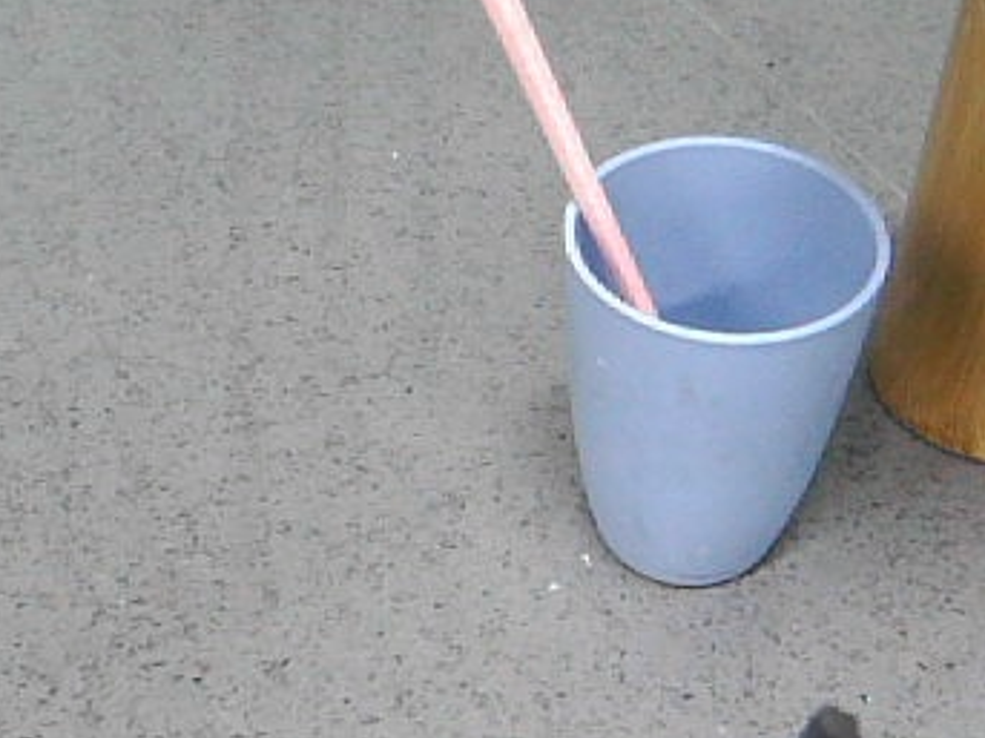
Input: If the camera had to face the blue cup squarely, which way would it rotate, left or right?
A: right
B: left
Output: A
Input: To set a cup down right next to the blue cup, which side of the image should it go on, right or left?
A: left
B: right
Output: B
